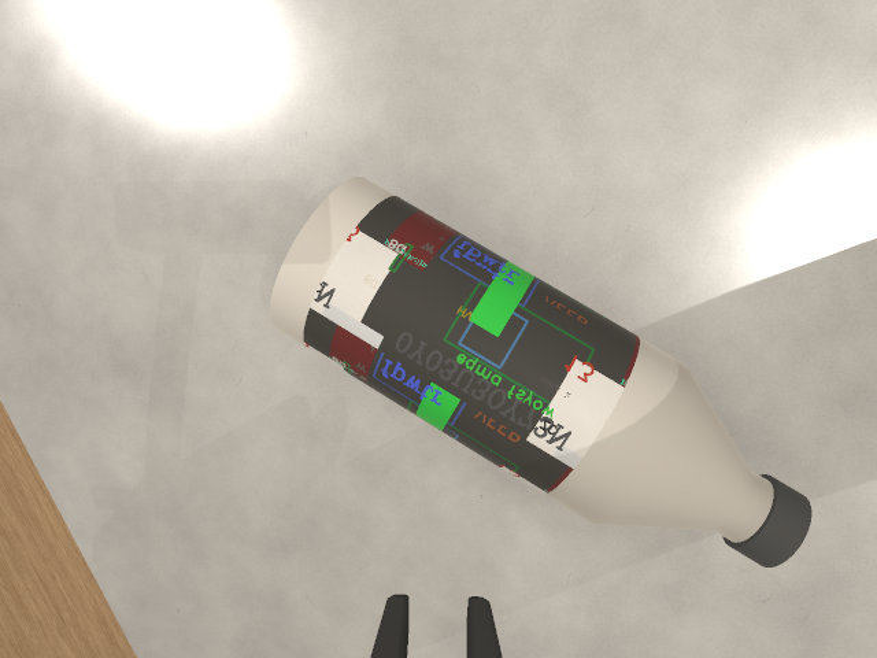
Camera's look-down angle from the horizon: 75°
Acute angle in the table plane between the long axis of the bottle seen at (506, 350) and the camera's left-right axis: 29°
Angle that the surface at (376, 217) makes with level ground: 51°
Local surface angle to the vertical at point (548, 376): 71°
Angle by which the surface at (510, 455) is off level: 37°
